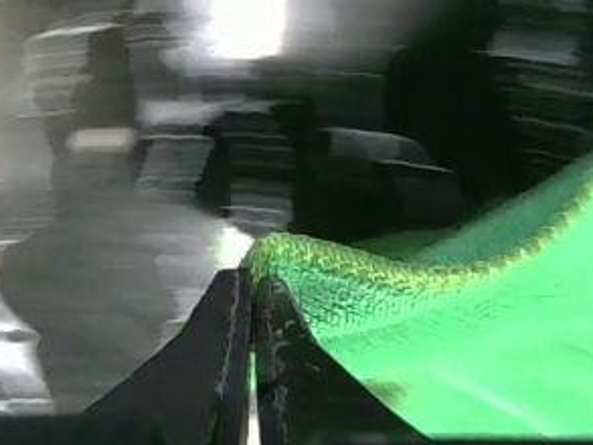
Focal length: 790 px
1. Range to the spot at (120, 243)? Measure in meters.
0.213 meters
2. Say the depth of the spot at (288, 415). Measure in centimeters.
8.3 centimeters
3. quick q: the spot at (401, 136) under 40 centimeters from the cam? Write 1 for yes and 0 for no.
1
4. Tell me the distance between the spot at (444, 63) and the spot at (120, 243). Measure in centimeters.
9.9 centimeters
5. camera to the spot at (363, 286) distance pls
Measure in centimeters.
14.6 centimeters
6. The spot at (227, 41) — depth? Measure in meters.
0.195 meters
